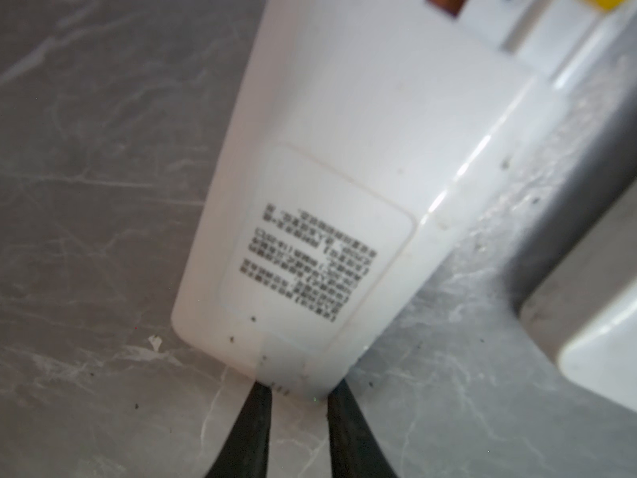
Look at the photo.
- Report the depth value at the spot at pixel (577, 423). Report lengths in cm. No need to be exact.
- about 9 centimeters
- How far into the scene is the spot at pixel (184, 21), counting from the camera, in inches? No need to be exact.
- about 2 inches
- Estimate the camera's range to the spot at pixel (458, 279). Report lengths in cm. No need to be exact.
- about 8 centimeters
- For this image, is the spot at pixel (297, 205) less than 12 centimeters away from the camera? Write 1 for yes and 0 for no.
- 1
